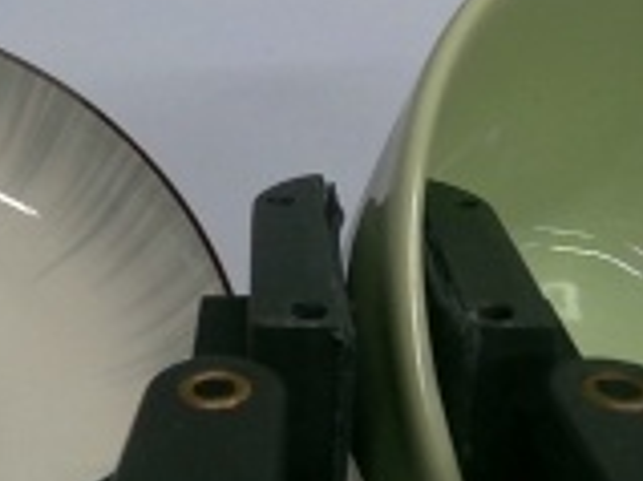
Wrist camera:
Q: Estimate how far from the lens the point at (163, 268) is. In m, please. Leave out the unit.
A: 0.181
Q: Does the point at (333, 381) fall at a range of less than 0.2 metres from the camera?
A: yes
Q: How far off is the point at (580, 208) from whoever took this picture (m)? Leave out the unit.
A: 0.143
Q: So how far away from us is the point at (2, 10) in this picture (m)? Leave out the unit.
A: 0.238
